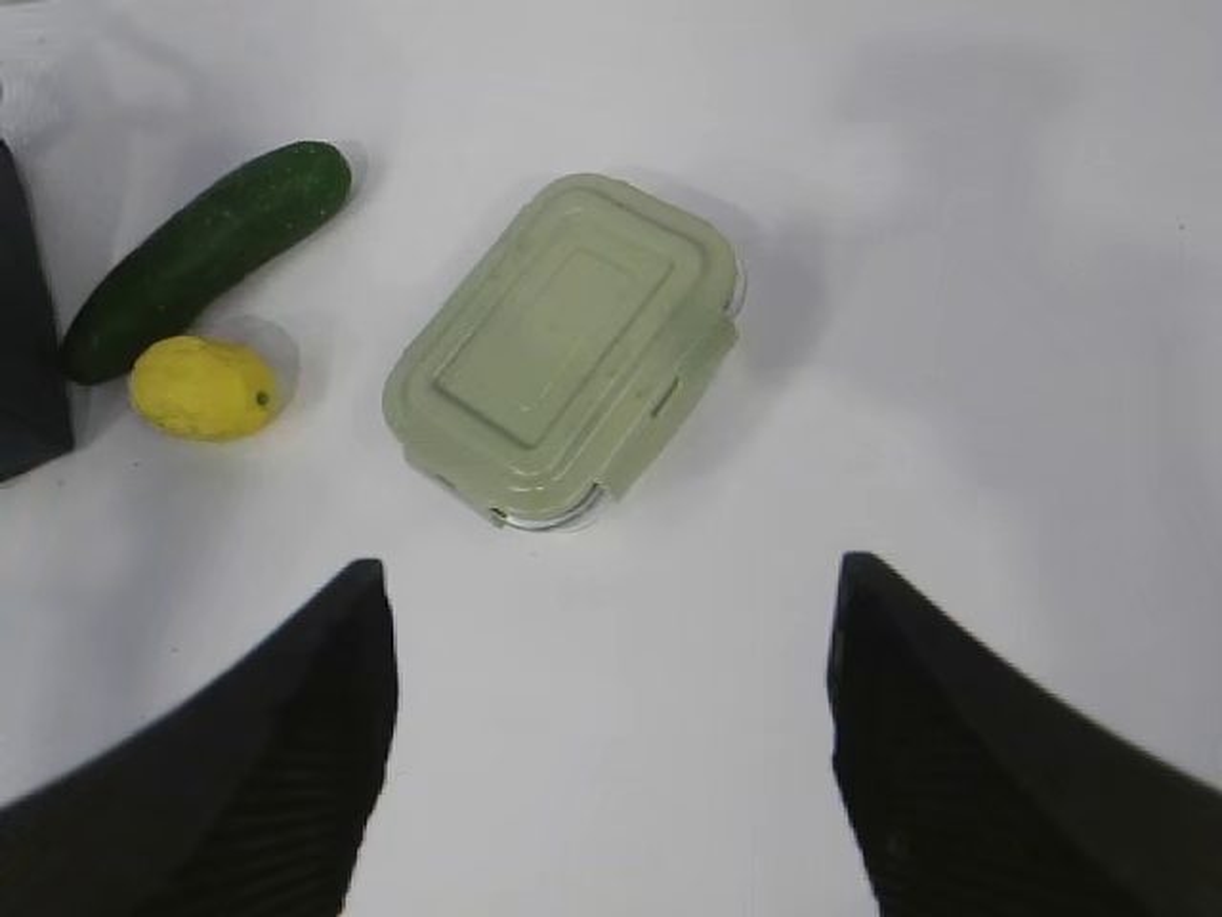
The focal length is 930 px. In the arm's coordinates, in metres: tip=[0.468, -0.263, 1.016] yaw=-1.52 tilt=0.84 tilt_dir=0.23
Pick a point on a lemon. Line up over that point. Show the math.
Lemon: at (197, 386)
Going straight down, the gripper lands at: (731, 745)
Error right in the picture ≈ -0.219 m
Error up in the picture ≈ 0.153 m
Picture right, in the arm's axes = (cos(yaw), sin(yaw)) = (cos(-1.52), sin(-1.52)) = (0.051, -0.999)
Picture up, in the arm's axes = (-sin(yaw), cos(yaw)) = (0.999, 0.051)
Move = error right · picture right + error up · picture up = -0.219 · (0.051, -0.999) + 0.153 · (0.999, 0.051) = (0.142, 0.227) m
New position = tip + move = (0.468, -0.263) + (0.142, 0.227) = (0.610, -0.036) m
Distance to move = √(0.142² + 0.227²) = 0.268 m
Lined up already (within 0.02 m)? 0.268 ≥ 0.02, so no
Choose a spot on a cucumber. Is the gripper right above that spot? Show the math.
Cucumber: at (287, 191)
Going straight down, the gripper lands at: (731, 745)
Error right in the picture ≈ -0.198 m
Error up in the picture ≈ 0.262 m
Picture right, in the arm's axes = (cos(yaw), sin(yaw)) = (cos(-1.52), sin(-1.52)) = (0.051, -0.999)
Picture up, in the arm's axes = (-sin(yaw), cos(yaw)) = (0.999, 0.051)
Move = error right · picture right + error up · picture up = -0.198 · (0.051, -0.999) + 0.262 · (0.999, 0.051) = (0.252, 0.211) m
New position = tip + move = (0.468, -0.263) + (0.252, 0.211) = (0.720, -0.052) m
Distance to move = √(0.252² + 0.211²) = 0.329 m
Lined up (within 0.02 m)? 0.329 ≥ 0.02, so no
